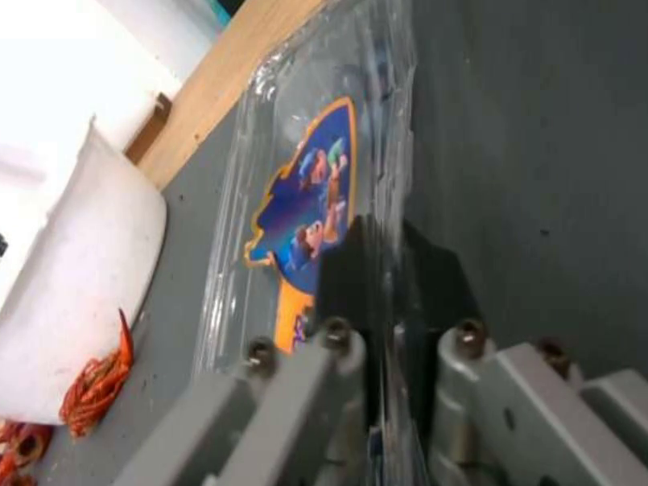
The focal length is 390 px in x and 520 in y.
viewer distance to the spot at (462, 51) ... 0.178m.
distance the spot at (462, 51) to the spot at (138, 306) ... 0.298m.
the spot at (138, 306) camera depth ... 0.345m.
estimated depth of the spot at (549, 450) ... 0.062m.
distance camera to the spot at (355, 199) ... 0.150m.
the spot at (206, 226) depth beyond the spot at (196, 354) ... 0.070m.
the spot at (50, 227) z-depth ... 0.292m.
